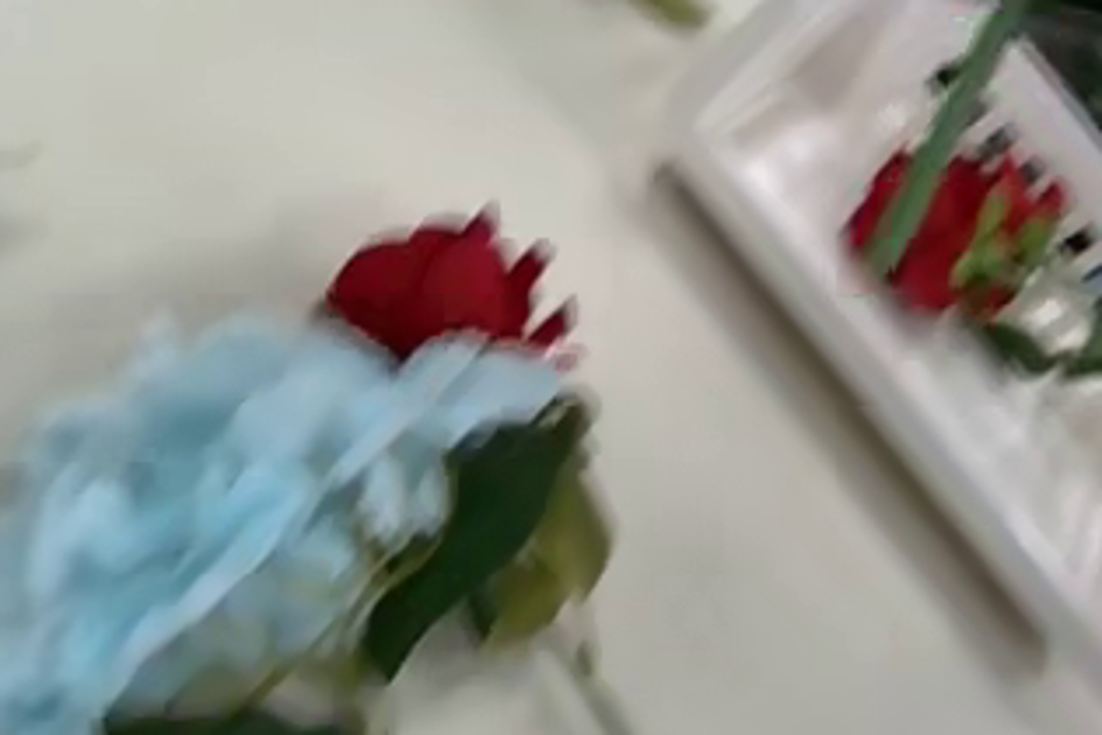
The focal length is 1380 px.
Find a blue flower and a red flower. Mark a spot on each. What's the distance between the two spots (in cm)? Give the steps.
Blue flower: pixel (236, 502), depth ≈ 30.7 cm
Red flower: pixel (428, 285), depth ≈ 40.8 cm
Offset across the image ≈ 6.8 cm
Depth offset = 40.8 - 30.7 = 10.1 cm
Straight-line distance = √(offset across the image² + depth offset²) = √(6.8² + 10.1²) = 12.2 cm
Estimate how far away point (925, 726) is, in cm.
56.1
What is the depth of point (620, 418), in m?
0.54
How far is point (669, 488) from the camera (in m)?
0.53
